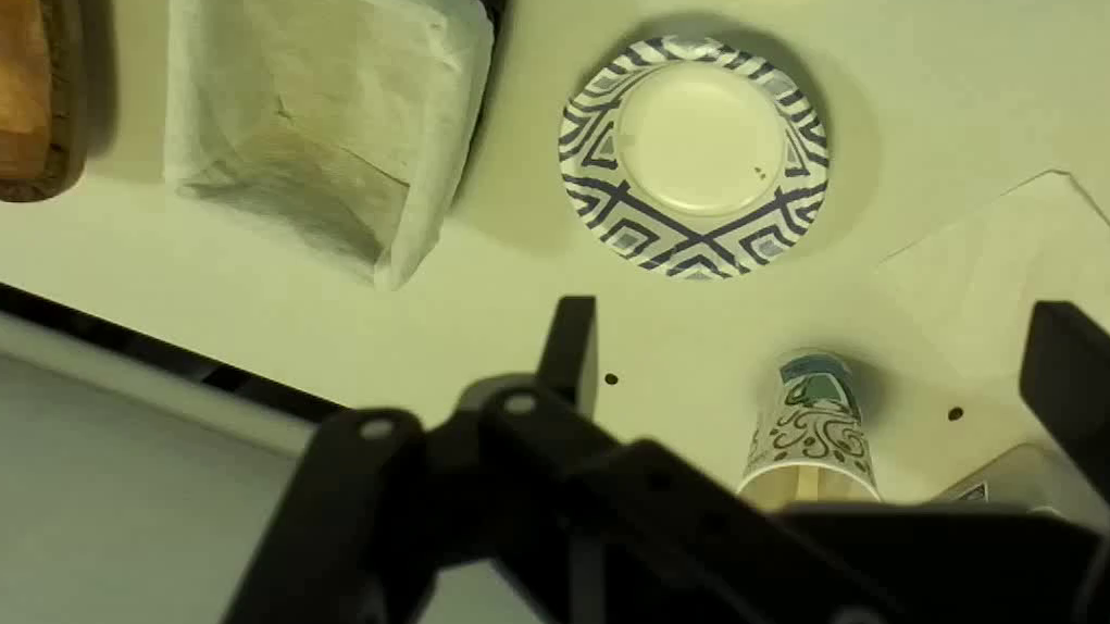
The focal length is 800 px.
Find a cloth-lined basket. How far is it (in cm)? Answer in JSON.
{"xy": [314, 87], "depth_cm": 47.9}
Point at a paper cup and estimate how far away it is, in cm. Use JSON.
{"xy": [821, 424], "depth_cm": 47.2}
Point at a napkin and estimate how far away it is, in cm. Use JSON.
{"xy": [1021, 262], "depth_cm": 47.7}
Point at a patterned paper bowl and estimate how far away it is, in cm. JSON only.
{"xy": [696, 250], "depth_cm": 48.2}
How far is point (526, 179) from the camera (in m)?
0.511
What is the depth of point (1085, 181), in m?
0.442
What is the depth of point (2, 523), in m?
0.596
